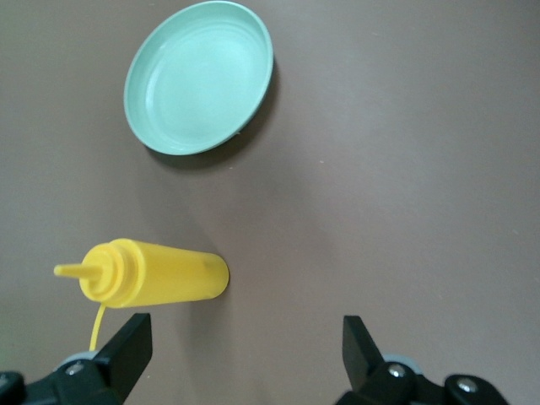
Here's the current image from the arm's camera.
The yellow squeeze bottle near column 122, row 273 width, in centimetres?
4.6cm
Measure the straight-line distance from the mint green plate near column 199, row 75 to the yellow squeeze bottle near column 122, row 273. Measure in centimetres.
28.3cm
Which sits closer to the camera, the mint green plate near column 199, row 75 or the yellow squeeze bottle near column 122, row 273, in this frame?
The yellow squeeze bottle
